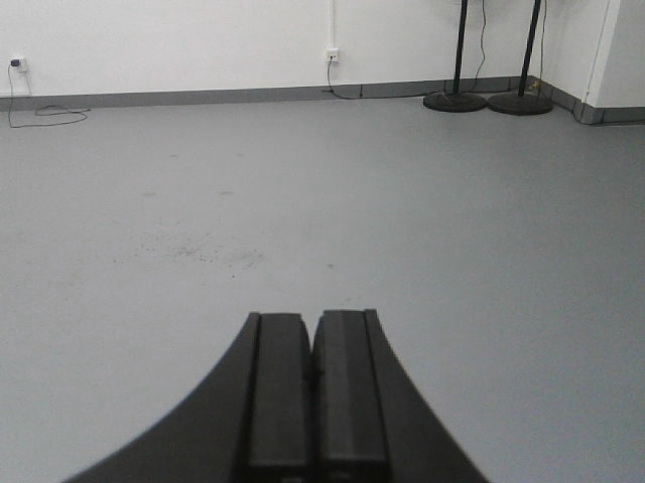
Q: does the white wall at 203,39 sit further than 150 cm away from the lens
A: Yes
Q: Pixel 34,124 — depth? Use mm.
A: 3138 mm
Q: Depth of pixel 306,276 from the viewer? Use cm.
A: 165 cm
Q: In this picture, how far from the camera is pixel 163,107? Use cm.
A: 336 cm
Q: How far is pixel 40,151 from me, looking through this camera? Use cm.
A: 274 cm
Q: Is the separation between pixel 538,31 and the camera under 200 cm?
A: No
